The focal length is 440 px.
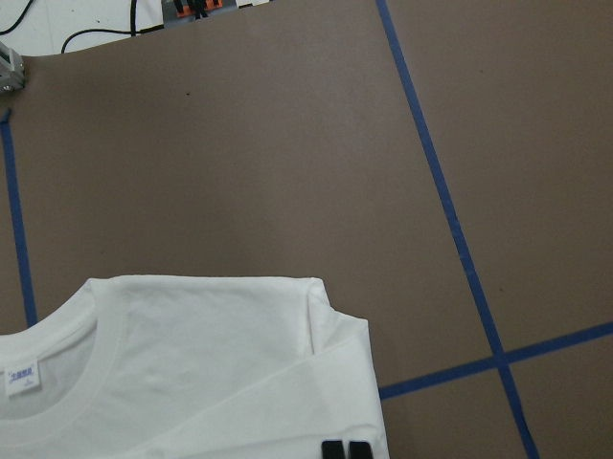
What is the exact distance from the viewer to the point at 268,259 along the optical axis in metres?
0.409

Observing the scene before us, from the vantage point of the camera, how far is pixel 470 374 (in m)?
0.384

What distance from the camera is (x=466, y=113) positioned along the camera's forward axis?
1.419ft

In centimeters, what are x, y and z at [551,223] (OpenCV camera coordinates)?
(22.5, -0.4, 40.8)

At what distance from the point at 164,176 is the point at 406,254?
242mm

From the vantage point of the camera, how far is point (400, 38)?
1.479ft

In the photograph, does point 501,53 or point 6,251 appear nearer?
point 6,251

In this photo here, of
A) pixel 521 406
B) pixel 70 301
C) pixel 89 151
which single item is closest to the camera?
pixel 521 406

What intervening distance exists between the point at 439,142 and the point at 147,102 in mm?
291

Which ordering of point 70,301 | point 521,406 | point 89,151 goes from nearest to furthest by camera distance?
1. point 521,406
2. point 70,301
3. point 89,151

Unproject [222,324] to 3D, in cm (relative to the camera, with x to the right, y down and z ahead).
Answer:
(-7.6, 8.6, 39.6)

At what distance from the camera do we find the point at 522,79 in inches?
17.25

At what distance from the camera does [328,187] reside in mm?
421

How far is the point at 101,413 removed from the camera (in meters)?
0.382

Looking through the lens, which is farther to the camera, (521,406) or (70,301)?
(70,301)

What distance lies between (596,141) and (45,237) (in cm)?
53.3

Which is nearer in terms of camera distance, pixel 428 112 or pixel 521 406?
pixel 521 406

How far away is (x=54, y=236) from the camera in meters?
0.418

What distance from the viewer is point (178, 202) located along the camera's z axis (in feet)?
1.384

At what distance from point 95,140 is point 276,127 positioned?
0.589 ft

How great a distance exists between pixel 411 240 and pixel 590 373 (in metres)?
0.190

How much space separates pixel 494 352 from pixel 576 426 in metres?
0.088

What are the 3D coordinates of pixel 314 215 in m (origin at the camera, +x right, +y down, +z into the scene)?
(0.007, -0.012, 0.416)
